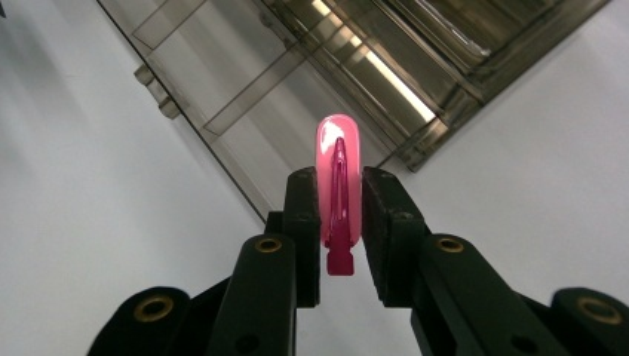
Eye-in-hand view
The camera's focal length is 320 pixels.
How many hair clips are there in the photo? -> One
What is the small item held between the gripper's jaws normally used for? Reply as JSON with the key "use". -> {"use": "holding hair in place"}
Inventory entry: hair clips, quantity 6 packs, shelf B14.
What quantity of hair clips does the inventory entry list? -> 6 packs
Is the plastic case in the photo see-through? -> Yes, it is.
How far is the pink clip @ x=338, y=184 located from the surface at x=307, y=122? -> 114 mm
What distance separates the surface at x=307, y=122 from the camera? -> 203 mm
